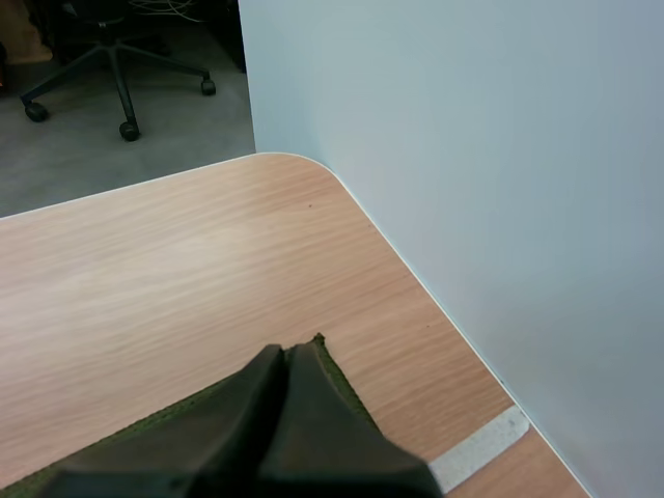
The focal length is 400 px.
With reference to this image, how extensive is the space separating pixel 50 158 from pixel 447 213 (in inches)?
58.69

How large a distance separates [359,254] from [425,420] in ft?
0.303

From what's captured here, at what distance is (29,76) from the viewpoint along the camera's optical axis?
1568 mm

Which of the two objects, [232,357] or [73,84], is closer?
[232,357]

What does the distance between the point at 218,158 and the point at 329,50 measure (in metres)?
1.187

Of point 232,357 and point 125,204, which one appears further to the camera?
point 125,204

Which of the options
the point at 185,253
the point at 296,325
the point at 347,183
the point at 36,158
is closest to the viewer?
the point at 296,325

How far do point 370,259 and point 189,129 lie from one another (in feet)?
4.528

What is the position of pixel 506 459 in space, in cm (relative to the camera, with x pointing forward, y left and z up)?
(16.2, -7.0, -8.4)

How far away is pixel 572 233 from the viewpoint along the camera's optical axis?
0.408 ft

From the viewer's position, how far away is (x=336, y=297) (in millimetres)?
206

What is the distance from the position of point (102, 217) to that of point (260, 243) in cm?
9.3

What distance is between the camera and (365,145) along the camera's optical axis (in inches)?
8.60

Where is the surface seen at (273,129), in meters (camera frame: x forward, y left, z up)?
(0.344, 0.054, 0.106)

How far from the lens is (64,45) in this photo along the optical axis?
1.620m

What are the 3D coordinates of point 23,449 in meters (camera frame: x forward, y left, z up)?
(0.152, 0.119, -0.075)

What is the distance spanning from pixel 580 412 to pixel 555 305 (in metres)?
0.043

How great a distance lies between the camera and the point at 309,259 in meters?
0.219

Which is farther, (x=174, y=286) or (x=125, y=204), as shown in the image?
(x=125, y=204)

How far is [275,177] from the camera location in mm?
260

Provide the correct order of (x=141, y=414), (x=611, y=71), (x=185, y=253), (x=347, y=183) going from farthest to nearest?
(x=347, y=183), (x=185, y=253), (x=141, y=414), (x=611, y=71)

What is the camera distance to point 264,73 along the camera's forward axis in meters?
0.318

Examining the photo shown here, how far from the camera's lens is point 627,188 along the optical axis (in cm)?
10.5
